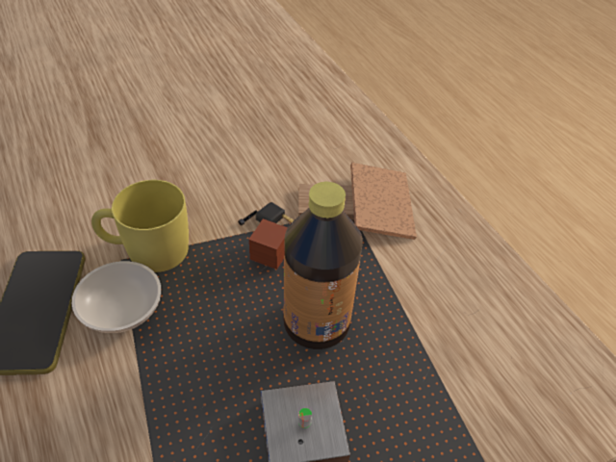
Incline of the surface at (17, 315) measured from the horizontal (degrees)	0
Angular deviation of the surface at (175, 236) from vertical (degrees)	2
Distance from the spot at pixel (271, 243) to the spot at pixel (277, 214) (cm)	6.7
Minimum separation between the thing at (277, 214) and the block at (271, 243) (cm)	1.4
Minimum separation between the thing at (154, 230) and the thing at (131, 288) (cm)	0.6
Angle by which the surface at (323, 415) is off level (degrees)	0
